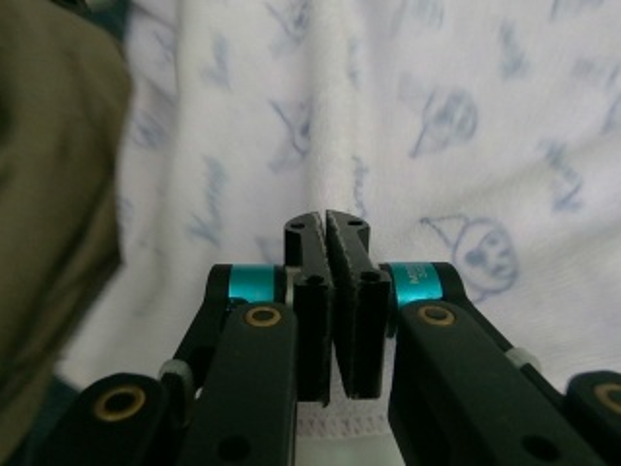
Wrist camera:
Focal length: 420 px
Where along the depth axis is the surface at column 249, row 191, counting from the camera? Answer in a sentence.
In camera coordinates, the surface at column 249, row 191 has a depth of 18.1 cm.
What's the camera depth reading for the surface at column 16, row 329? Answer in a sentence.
Measured from the camera, the surface at column 16, row 329 is 19.1 cm away.
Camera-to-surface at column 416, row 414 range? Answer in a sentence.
Seen from the camera, the surface at column 416, row 414 lies at a depth of 7.0 cm.
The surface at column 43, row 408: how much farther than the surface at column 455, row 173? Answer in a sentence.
The distance from the camera to the surface at column 43, row 408 minus the distance to the surface at column 455, row 173 comes out to 3.6 cm.
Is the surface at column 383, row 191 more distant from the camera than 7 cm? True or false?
True.
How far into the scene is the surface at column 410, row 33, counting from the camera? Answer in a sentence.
Looking through the camera, the surface at column 410, row 33 is about 17.9 cm away.
